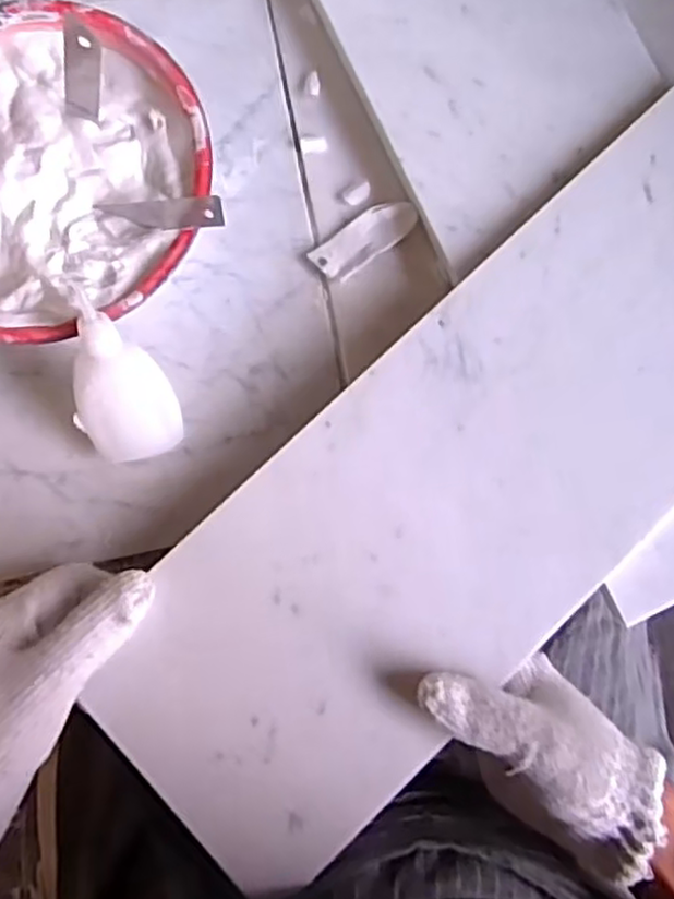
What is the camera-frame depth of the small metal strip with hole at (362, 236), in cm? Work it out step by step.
Opposite edges: (316, 270), (413, 206)
True size across the line of sight ≈ 6.3 cm
Apparent size = sqrt((413 - 316)^2 + (270 - 206)^2) = 116 px
Focal length ≈ 760 px
Depth = focal length * true size / apparent size = 760 * 6.3 / 116 = 41.3 cm
